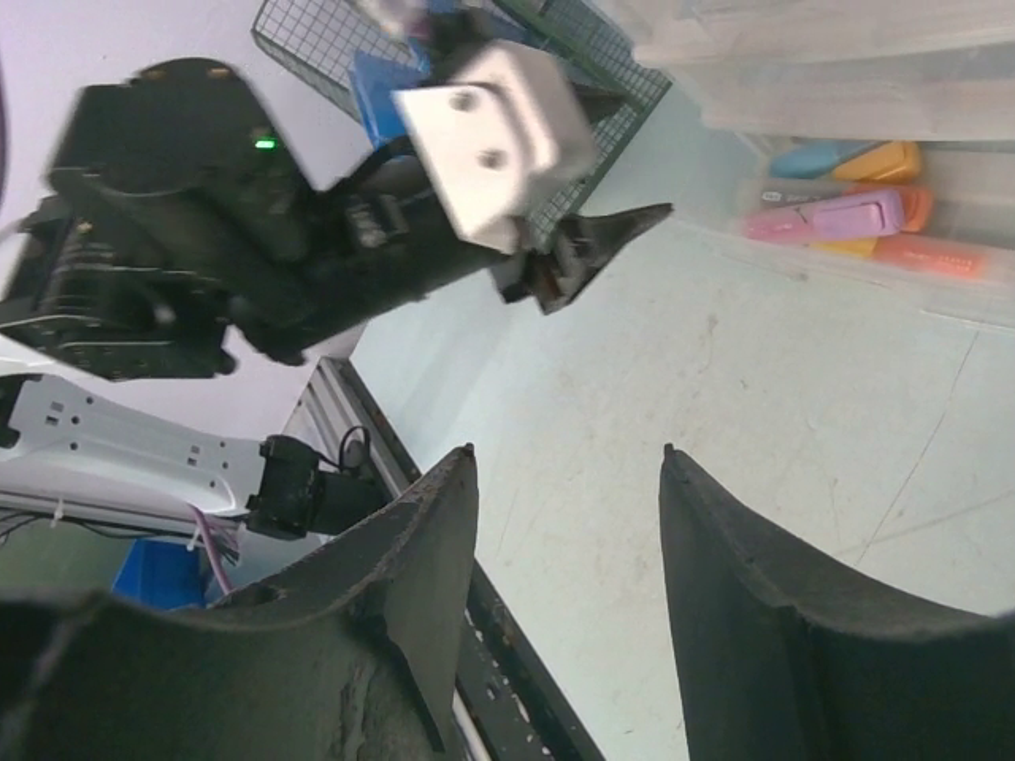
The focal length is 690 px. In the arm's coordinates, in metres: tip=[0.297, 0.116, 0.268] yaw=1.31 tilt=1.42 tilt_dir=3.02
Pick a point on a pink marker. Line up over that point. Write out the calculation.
Pink marker: pixel (865, 214)
Spot straight below the gripper: (957, 599)
Offset right in the picture: about 0.017 m (measured in the arm's xy plane; from this camera angle, the point appears left of the landing spot)
Offset up in the picture: about 0.186 m
Picture right, in the arm's axes = (cos(yaw), sin(yaw)) = (cos(1.31), sin(1.31)) = (0.258, 0.966)
Picture up, in the arm's axes = (-sin(yaw), cos(yaw)) = (-0.966, 0.258)
Move = offset right * picture right + offset up * picture up = 0.017 * (0.258, 0.966) + 0.186 * (-0.966, 0.258) = (-0.175, 0.064) m
Goal = tip + move = (0.297, 0.116) + (-0.175, 0.064) = (0.122, 0.180) m
Length of the move = sqrt((-0.175)^2 + 0.064^2) = 0.186 m
Lined up to begin with (within 0.02 m)? 0.186 >= 0.02, so no
